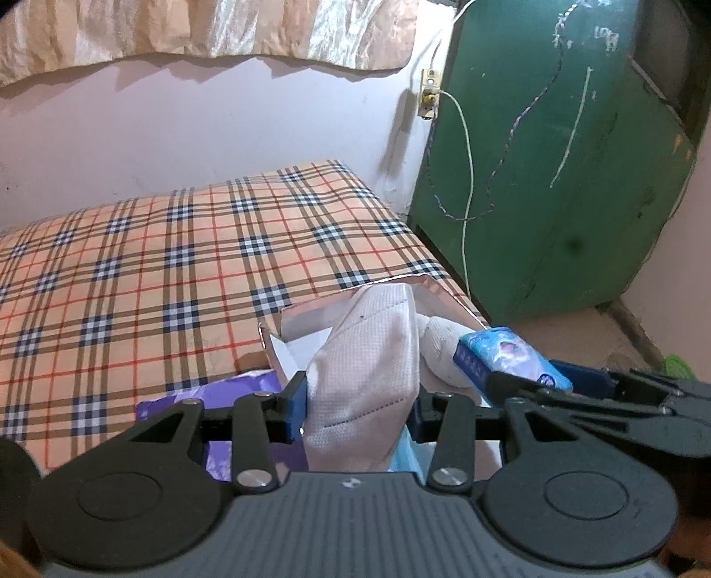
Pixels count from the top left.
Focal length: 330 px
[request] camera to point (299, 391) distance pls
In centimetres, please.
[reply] About 11.6 centimetres.
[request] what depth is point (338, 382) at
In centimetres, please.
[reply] About 12.3 centimetres.
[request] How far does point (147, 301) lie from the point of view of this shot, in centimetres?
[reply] About 30.4 centimetres.
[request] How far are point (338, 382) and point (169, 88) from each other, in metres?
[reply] About 0.931 metres.
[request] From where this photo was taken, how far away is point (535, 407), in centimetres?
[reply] About 8.8 centimetres.
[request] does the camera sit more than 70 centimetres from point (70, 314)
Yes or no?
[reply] No.
